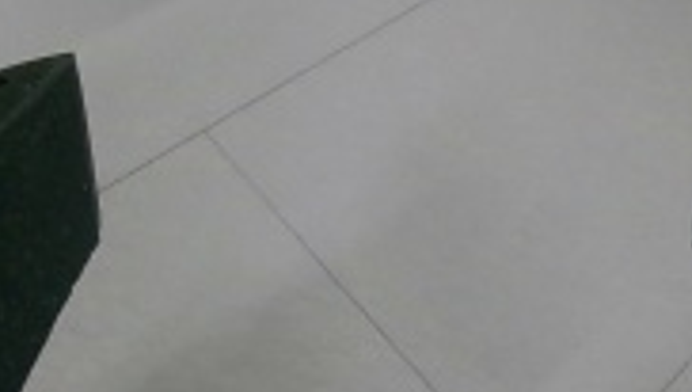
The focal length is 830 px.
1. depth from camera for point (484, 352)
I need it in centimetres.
The camera is 14.8 centimetres from point (484, 352).
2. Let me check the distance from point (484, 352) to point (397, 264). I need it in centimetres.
About 2.2 centimetres, straight-line.
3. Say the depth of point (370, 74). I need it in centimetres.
Approximately 17.7 centimetres.
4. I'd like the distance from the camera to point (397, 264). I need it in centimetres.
15.4 centimetres.
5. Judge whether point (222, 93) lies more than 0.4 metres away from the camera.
No.
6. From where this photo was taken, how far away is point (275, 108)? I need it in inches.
Roughly 6.6 inches from the viewpoint.
